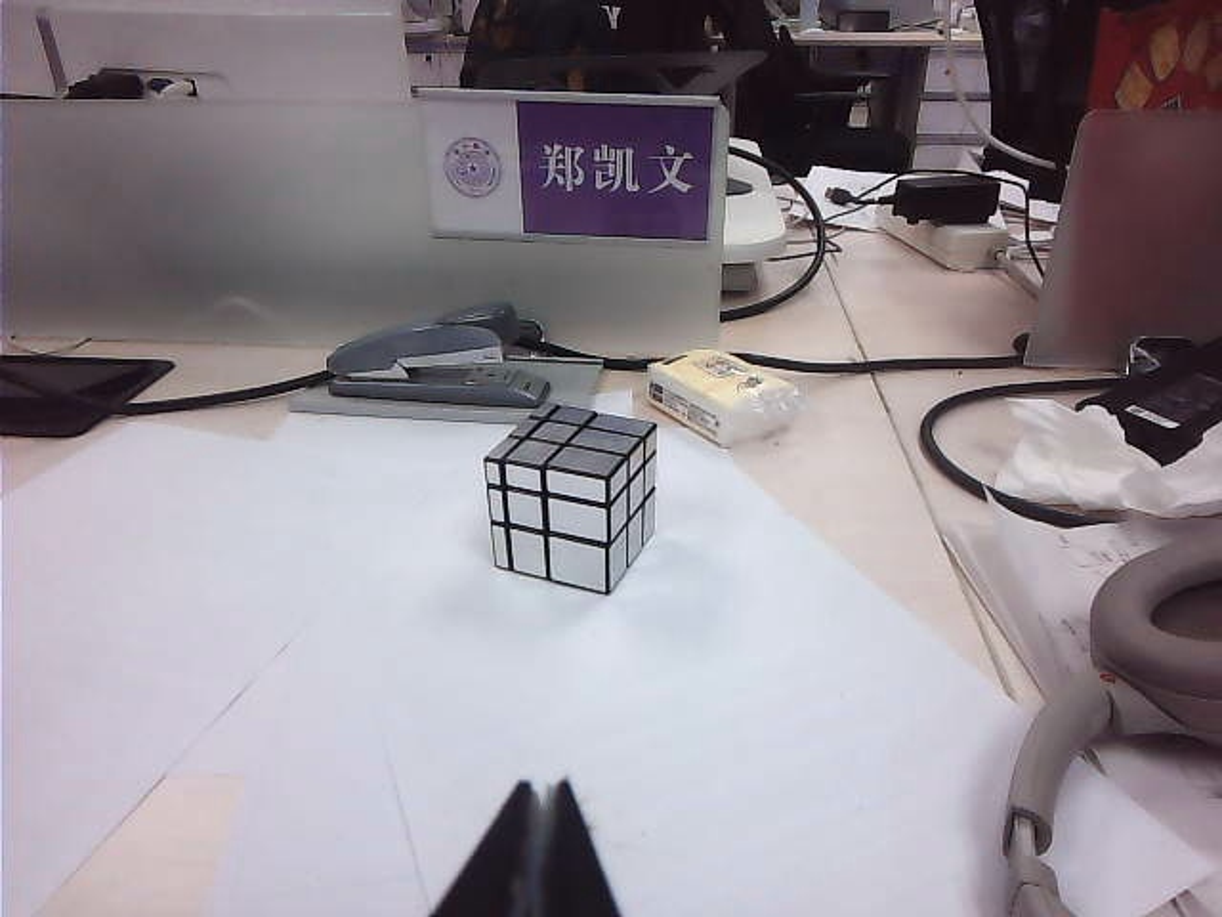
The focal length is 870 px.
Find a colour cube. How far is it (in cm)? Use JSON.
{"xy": [569, 476], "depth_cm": 35.2}
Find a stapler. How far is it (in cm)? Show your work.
Pixel: (447, 362)
Edge pixels: (437, 401), (440, 317)
Apparent size = sqrt((440 - 437)**2 + (401 - 317)**2) = 84 px
Actual size ~ 5.1 cm
Distance = focal length * actual size / apparent size = 870 * 5.1 / 84 = 52.8 cm
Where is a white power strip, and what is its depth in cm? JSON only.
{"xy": [957, 247], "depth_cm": 78.1}
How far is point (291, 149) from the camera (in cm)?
56.1
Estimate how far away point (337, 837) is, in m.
0.270
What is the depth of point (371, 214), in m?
0.575
